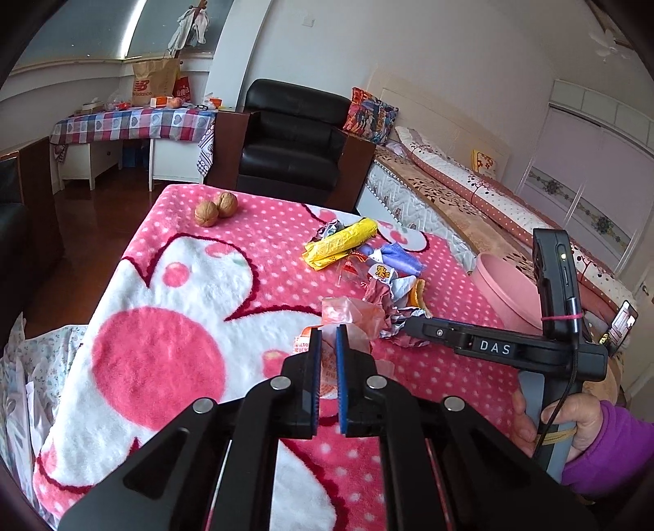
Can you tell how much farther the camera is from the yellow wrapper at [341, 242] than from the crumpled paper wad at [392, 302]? approximately 48 mm
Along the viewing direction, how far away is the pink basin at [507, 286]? approximately 484 mm
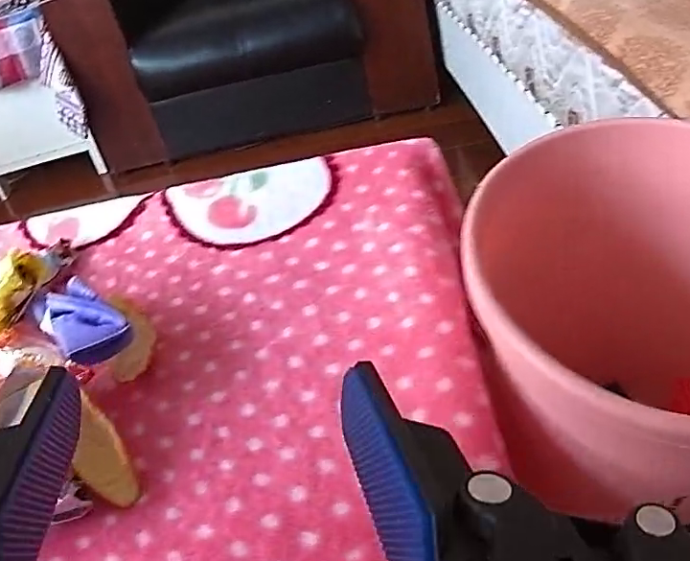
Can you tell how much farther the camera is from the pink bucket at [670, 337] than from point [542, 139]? approximately 53 mm
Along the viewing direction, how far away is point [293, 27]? approximately 1280 mm
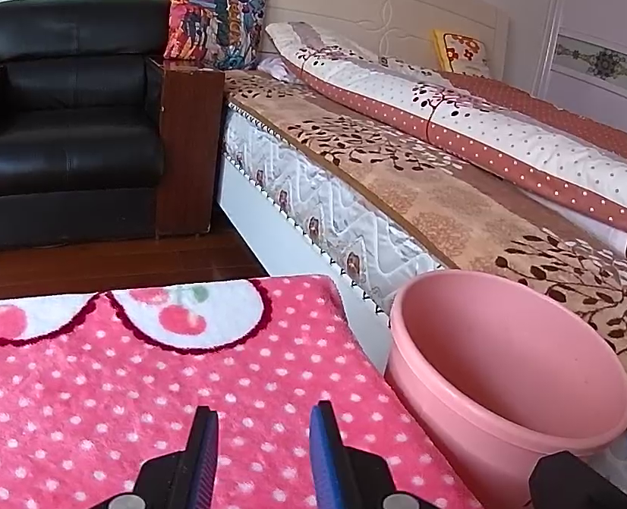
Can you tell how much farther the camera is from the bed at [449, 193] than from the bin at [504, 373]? approximately 278 mm
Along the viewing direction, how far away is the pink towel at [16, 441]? approximately 210 mm
